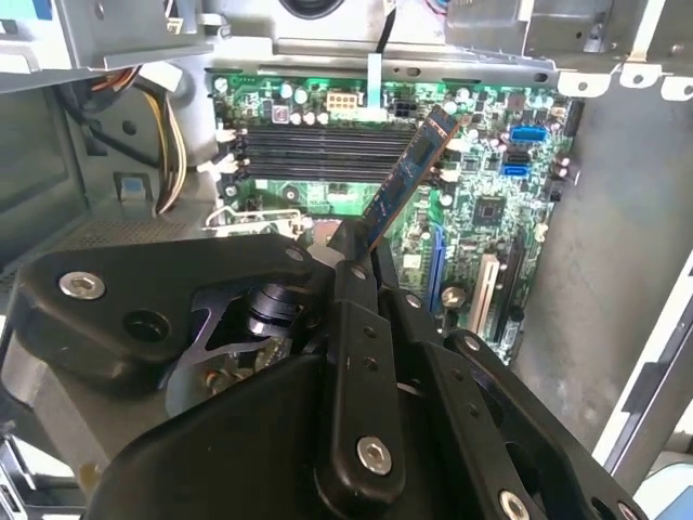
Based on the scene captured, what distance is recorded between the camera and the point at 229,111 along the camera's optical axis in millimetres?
284

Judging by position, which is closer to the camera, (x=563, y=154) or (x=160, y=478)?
(x=160, y=478)

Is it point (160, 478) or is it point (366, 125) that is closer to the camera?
point (160, 478)

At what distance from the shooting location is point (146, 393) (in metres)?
0.068

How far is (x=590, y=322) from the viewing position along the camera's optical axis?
27.3 cm

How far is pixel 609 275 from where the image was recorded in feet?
0.838

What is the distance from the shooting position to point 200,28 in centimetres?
25.7

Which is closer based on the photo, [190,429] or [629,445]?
[190,429]

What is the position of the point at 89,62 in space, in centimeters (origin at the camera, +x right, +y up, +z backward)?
(-9.0, 6.9, -14.8)

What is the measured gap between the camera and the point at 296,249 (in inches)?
4.67

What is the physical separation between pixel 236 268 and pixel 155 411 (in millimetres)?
37

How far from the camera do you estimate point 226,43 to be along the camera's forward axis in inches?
10.62

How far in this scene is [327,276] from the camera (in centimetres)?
12.1

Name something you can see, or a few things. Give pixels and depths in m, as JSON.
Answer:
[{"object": "ram", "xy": [412, 174], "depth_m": 0.145}, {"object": "motherboard", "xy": [478, 205], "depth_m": 0.314}]

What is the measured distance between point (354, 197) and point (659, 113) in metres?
0.184

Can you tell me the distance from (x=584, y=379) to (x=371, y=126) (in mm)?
218

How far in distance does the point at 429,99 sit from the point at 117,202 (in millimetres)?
241

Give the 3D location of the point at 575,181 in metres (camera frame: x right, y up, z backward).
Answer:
(0.156, 0.053, -0.288)
